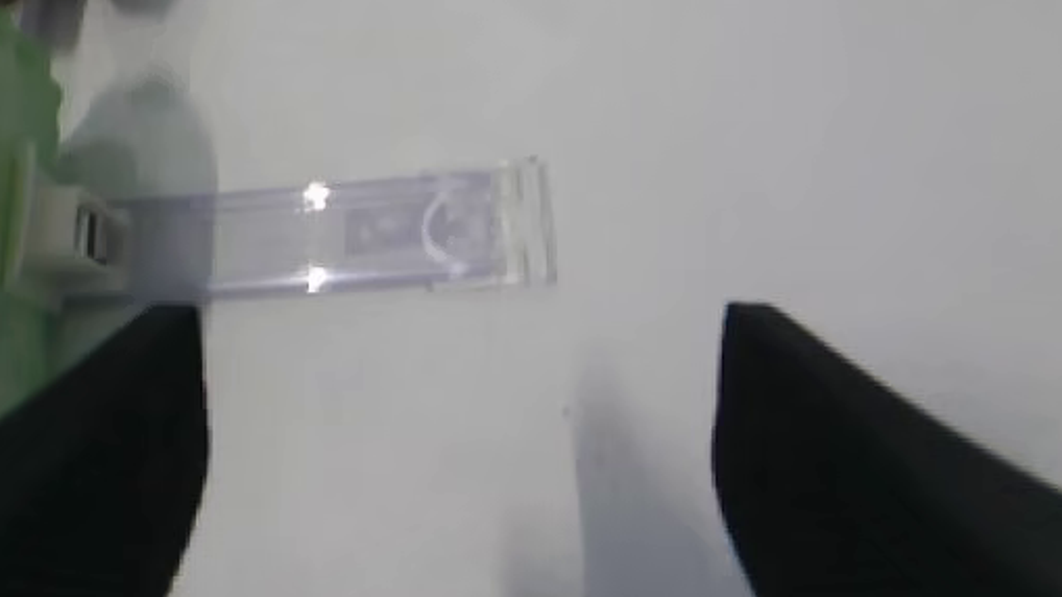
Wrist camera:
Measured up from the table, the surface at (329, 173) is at 0.0cm.
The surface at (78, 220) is 3.3cm above the table.
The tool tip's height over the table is 17.0cm.
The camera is 29.2cm above the table.
